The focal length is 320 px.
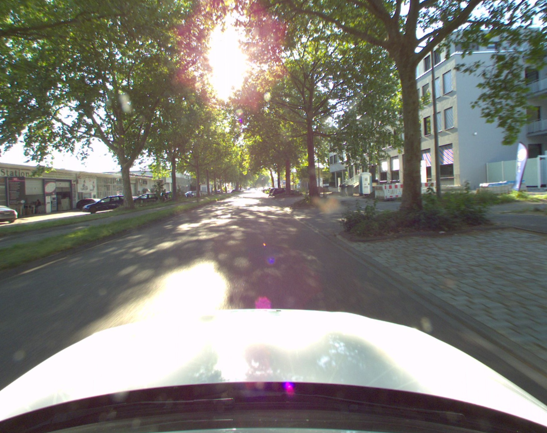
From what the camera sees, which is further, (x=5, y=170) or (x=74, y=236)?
(x=5, y=170)

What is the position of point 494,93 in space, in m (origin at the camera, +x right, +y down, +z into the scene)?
(7.18, -4.00, 10.74)

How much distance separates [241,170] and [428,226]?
229 ft

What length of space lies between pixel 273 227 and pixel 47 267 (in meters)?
7.84

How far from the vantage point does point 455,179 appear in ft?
97.1

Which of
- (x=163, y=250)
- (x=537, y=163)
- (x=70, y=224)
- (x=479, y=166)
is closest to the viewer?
(x=163, y=250)

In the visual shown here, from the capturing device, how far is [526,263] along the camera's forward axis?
19.2 feet

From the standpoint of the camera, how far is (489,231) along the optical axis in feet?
28.7

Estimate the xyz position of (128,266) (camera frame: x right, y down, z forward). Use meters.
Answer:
(-3.05, 1.02, 6.55)

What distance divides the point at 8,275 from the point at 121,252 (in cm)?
237

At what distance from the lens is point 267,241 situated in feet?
30.4

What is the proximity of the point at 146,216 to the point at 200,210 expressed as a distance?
8901mm

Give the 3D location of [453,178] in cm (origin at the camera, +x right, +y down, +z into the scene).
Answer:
(1546, -334, 2876)

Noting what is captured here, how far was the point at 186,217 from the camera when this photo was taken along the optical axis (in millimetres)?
18979

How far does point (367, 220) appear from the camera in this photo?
32.0 ft

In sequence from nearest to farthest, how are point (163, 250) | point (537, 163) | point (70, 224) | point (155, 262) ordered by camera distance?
point (155, 262), point (163, 250), point (70, 224), point (537, 163)

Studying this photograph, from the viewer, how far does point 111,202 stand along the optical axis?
29.1 metres

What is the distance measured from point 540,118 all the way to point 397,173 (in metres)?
15.6

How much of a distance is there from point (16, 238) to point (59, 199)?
127ft

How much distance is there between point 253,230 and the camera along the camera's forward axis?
1182 centimetres

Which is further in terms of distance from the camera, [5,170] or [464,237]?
[5,170]

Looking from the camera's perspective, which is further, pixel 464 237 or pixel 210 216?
pixel 210 216

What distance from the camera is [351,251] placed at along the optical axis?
7.90m
